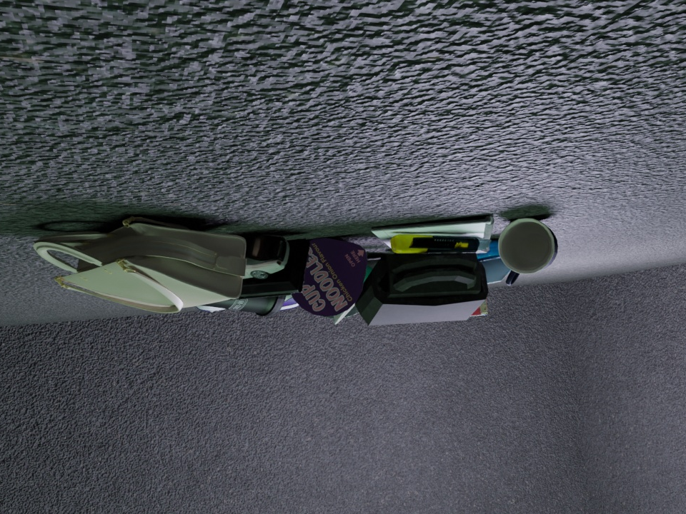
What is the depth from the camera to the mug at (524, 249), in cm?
104.2
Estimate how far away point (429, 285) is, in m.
1.026
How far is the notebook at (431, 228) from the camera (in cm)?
106.3
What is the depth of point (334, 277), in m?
1.006
